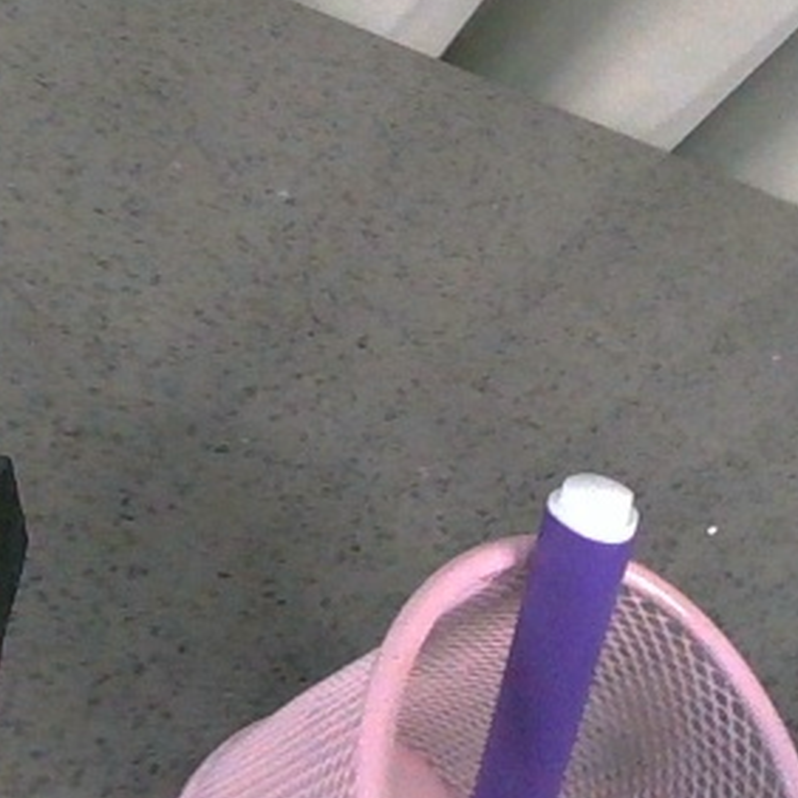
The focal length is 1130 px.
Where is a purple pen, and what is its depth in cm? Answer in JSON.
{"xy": [575, 567], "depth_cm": 17.1}
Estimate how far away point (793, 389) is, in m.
0.46
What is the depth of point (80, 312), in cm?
29.8
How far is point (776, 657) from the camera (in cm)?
36.4
